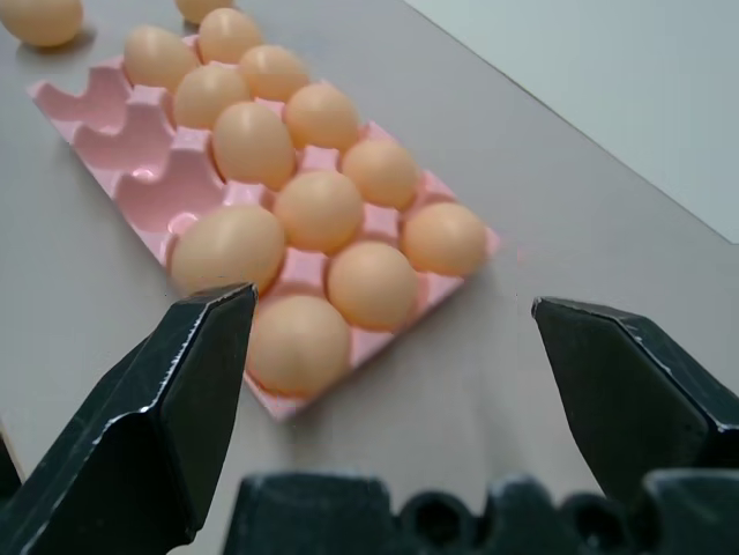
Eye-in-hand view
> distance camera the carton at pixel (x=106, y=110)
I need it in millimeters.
262
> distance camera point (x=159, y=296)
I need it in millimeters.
214
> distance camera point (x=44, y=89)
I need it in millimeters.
240
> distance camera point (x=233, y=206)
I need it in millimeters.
190
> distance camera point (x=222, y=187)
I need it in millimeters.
220
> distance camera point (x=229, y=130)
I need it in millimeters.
220
